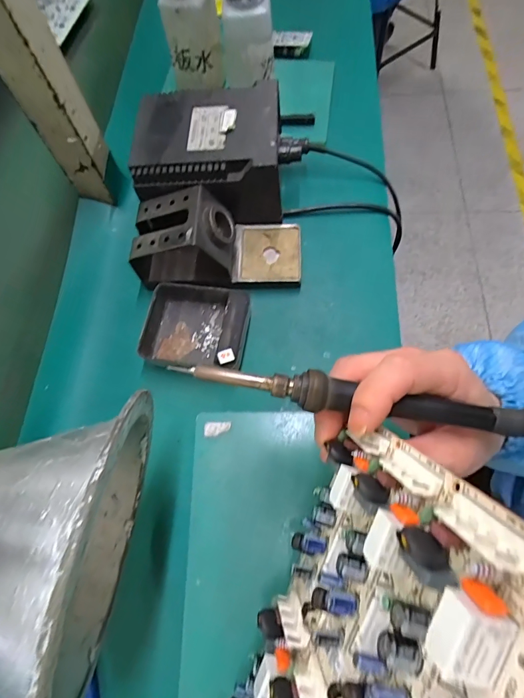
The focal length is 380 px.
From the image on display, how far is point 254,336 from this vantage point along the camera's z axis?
36.3 centimetres

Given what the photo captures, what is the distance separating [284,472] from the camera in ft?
1.026

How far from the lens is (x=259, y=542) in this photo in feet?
0.967

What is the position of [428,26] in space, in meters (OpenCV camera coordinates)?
(0.697, -1.351, 1.579)

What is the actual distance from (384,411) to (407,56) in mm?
1628

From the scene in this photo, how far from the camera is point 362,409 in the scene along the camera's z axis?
0.182 m

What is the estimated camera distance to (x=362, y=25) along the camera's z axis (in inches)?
21.70

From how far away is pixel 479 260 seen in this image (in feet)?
3.874

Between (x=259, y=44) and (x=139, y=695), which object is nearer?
(x=139, y=695)

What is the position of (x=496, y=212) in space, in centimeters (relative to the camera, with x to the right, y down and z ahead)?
(77.4, -45.1, 124.5)

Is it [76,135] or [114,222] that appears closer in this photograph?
[76,135]

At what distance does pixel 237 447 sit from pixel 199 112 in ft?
1.032

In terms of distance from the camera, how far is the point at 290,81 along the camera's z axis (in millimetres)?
543

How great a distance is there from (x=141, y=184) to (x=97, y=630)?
35.2 centimetres

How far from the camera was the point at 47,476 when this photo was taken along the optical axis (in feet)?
0.561

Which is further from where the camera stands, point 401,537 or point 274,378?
point 274,378

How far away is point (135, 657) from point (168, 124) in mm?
468

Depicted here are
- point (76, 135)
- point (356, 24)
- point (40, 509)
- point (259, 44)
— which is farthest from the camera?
point (356, 24)

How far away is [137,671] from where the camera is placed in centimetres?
28.6

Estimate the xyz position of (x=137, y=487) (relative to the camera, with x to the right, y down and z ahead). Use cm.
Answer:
(-9.3, 10.4, 28.4)

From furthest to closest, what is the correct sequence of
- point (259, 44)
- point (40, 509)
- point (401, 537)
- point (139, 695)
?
point (259, 44) → point (139, 695) → point (40, 509) → point (401, 537)

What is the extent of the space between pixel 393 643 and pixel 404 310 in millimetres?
1132

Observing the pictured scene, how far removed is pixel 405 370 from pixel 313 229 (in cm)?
26.4
